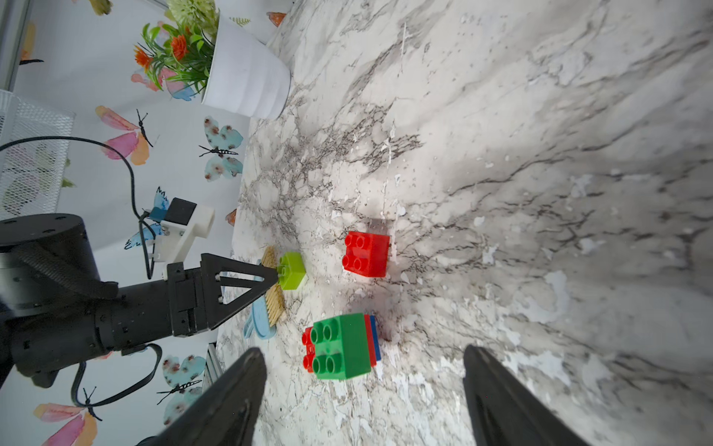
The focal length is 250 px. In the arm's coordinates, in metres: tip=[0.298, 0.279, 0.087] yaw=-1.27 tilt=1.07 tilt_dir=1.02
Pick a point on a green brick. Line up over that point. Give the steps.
Green brick: at (340, 341)
Spot straight below the gripper: (466, 340)
Offset right in the image ≈ -0.048 m
Offset up in the image ≈ -0.002 m
Image right, in the arm's axes = (cos(yaw), sin(yaw)) = (cos(-1.27), sin(-1.27)) = (0.296, -0.955)
Image up, in the arm's axes = (-sin(yaw), cos(yaw)) = (0.955, 0.296)
Move = offset right × image right + offset up × image up = -0.048 × (0.296, -0.955) + (-0.002) × (0.955, 0.296) = (-0.016, 0.045) m
New position = tip + move = (0.298, 0.279) + (-0.016, 0.045) = (0.282, 0.324) m
Distance to move = √((-0.016)² + 0.045²) = 0.048 m
Lined up before moving (within 0.02 m)? 0.048 ≥ 0.02, so no
